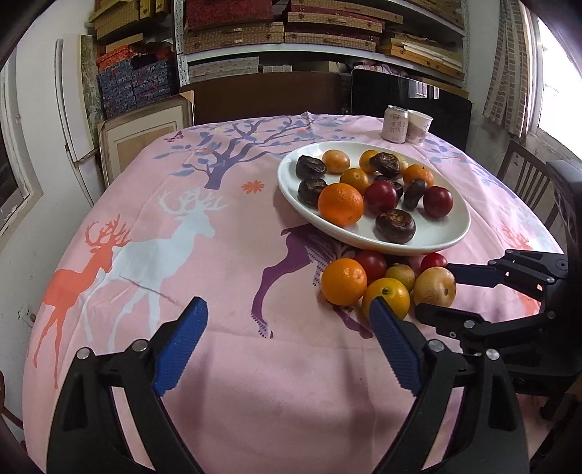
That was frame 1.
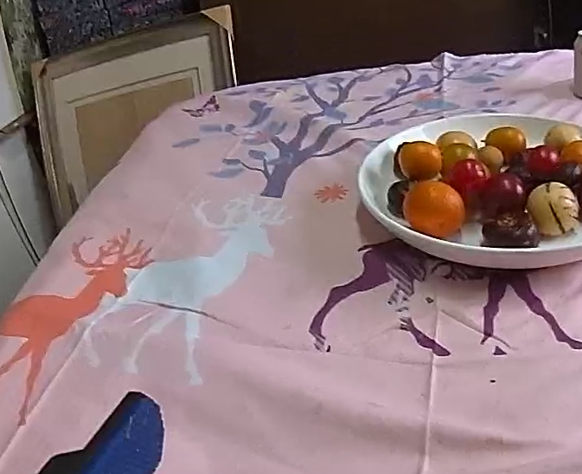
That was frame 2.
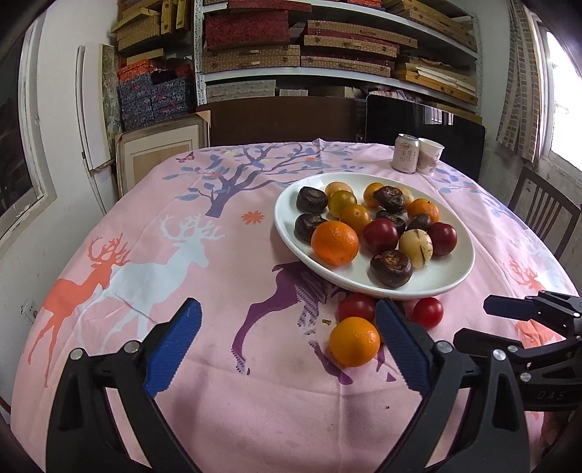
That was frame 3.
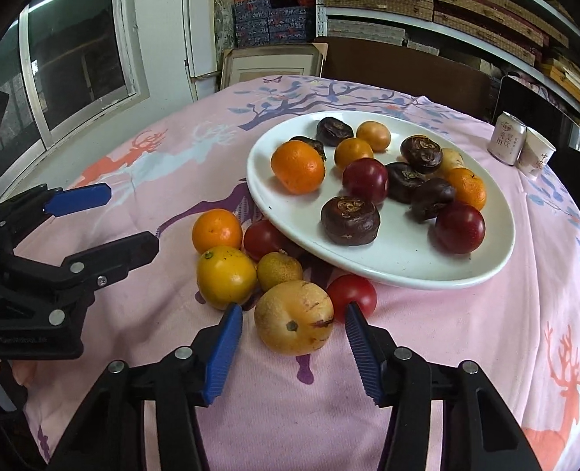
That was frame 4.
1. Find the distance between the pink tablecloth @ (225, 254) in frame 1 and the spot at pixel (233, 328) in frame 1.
~3.0in
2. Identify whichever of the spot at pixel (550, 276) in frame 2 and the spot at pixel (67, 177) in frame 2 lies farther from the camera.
Farther: the spot at pixel (67, 177) in frame 2
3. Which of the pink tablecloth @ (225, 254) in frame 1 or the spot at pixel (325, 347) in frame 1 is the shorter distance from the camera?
The spot at pixel (325, 347) in frame 1 is in front.
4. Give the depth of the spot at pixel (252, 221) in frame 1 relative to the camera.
Estimated at 9.7in.
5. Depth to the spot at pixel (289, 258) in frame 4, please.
Looks like 5.7in.
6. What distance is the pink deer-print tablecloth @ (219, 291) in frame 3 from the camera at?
Depth: 8.0in.
